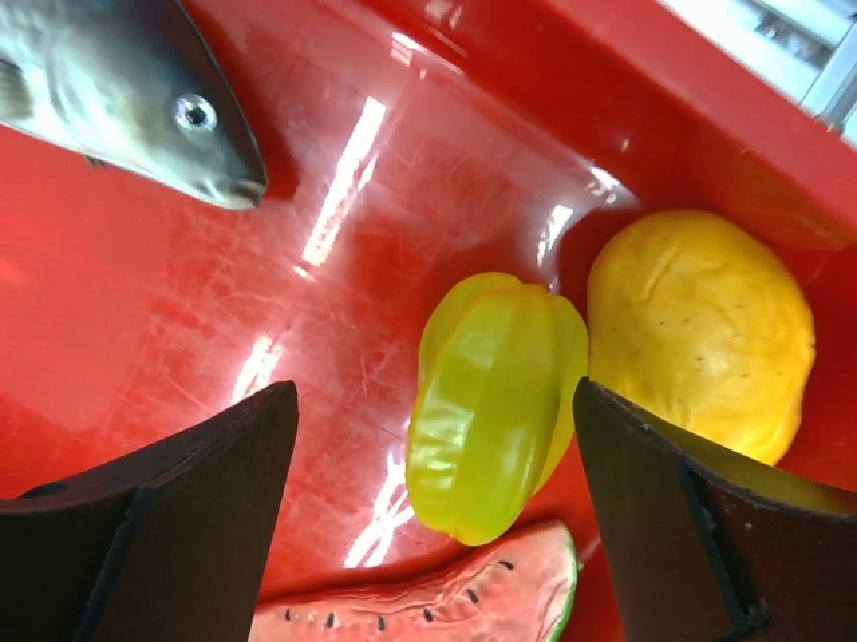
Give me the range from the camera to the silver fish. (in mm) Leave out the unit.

138

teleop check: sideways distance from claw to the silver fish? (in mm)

left by 84

